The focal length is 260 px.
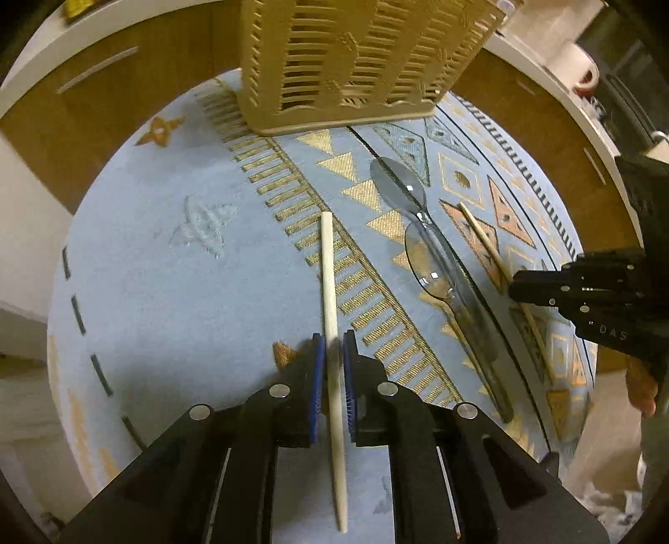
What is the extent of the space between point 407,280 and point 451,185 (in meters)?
0.099

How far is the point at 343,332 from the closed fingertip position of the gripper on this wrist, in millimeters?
9

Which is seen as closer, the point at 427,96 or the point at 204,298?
the point at 204,298

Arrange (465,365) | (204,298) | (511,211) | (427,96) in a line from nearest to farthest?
(204,298), (465,365), (427,96), (511,211)

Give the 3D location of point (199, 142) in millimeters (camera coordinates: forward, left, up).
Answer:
(146, 96, 96)

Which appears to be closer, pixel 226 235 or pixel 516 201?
pixel 226 235

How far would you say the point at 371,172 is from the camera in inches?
6.67

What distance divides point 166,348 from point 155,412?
3.8cm

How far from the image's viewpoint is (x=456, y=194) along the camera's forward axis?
0.185m

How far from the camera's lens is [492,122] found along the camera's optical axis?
252mm

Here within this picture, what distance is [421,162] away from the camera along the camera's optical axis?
0.609 ft

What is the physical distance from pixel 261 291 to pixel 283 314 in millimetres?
17

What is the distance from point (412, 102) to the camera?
181mm

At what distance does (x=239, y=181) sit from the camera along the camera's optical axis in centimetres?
14.5

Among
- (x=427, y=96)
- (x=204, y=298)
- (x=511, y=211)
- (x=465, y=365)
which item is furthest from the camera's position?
(x=511, y=211)

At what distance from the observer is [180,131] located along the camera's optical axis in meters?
0.145

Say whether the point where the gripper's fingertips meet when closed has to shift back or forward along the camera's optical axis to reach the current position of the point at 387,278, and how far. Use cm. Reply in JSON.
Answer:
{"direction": "forward", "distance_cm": 2.0}

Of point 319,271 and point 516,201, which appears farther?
point 516,201

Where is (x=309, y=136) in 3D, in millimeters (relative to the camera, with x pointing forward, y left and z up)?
(167, 18, 103)

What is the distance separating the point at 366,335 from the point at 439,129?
0.209 meters

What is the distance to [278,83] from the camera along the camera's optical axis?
121mm

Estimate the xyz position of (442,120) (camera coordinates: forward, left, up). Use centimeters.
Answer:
(21.5, -11.3, 16.4)

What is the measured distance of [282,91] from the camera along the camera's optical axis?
0.421 feet

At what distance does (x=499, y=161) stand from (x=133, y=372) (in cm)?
36.9

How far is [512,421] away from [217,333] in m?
0.222

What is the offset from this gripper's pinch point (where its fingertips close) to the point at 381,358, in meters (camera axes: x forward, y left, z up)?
(0.006, -0.026, -0.010)

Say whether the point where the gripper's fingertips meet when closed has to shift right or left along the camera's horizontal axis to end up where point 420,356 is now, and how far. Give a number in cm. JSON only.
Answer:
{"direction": "right", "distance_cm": 5.1}
